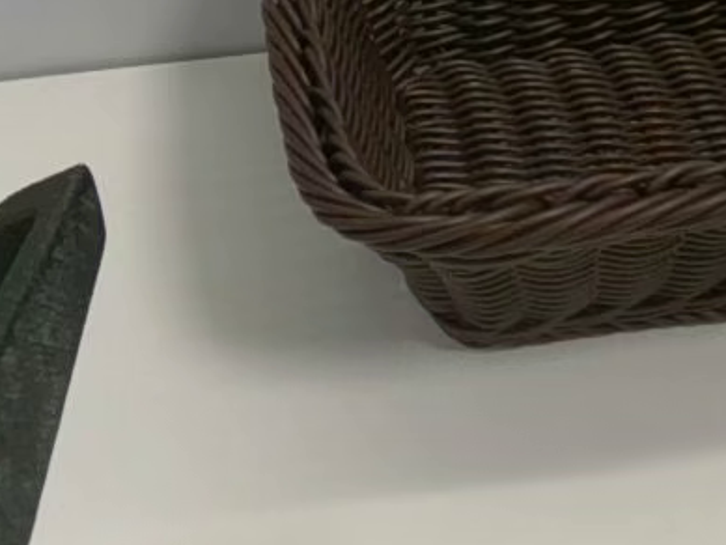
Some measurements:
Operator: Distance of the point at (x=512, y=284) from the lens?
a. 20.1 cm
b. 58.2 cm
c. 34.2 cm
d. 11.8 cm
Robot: c
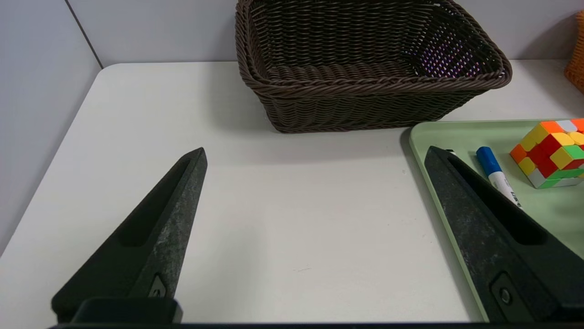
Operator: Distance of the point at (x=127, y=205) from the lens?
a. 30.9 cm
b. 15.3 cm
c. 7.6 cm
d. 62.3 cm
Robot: a
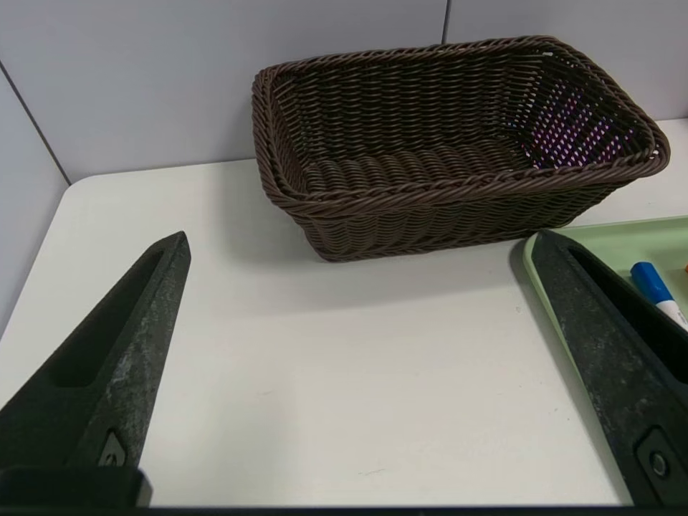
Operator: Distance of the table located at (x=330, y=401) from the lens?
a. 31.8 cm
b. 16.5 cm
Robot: a
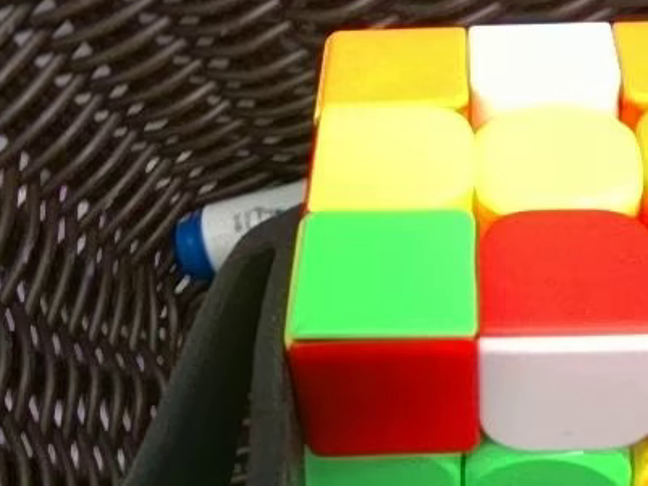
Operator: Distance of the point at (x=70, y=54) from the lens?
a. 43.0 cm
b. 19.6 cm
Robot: b
